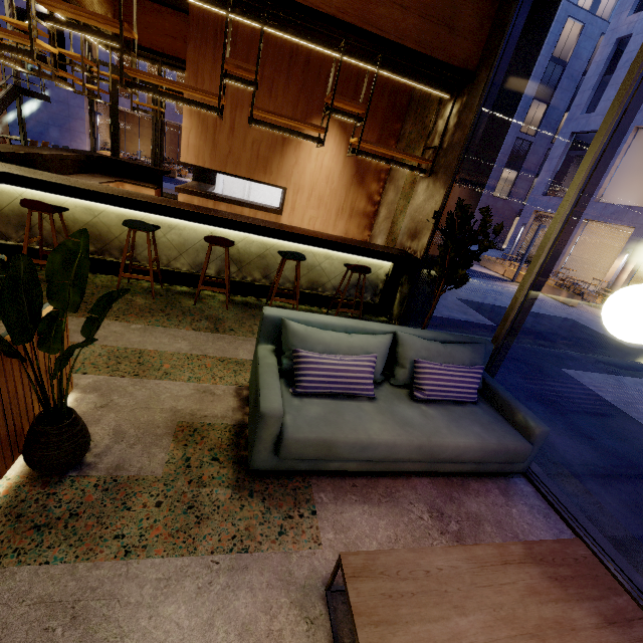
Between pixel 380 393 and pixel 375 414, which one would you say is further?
pixel 380 393

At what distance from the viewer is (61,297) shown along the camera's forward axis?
5.71ft

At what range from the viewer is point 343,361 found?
248 centimetres

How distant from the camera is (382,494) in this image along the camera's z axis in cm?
236

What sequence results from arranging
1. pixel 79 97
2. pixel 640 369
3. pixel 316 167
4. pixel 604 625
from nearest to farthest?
1. pixel 604 625
2. pixel 316 167
3. pixel 640 369
4. pixel 79 97

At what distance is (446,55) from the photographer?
423 centimetres

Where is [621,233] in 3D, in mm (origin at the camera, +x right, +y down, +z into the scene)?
(19239, -5640, 20625)

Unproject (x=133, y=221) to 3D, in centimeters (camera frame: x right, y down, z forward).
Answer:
(-228, -121, 389)

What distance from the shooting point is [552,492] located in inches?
107

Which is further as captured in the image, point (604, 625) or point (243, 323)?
point (243, 323)

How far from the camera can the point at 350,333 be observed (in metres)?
2.88

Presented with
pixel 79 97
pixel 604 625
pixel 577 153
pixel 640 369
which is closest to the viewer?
pixel 604 625

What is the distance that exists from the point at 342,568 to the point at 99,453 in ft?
5.56

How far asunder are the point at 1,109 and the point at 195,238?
27.7 feet

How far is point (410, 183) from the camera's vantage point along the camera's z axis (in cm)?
571

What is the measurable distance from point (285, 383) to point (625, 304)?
203 centimetres

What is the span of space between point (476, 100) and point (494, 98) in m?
0.21

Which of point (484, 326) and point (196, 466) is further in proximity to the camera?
point (484, 326)

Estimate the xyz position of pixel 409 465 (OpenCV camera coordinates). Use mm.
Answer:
(663, 1088, 2426)

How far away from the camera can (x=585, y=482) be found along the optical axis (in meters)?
3.63

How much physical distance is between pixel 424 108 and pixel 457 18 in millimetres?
1519

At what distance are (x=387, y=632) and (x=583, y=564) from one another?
1.35 meters

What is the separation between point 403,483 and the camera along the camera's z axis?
98.2 inches
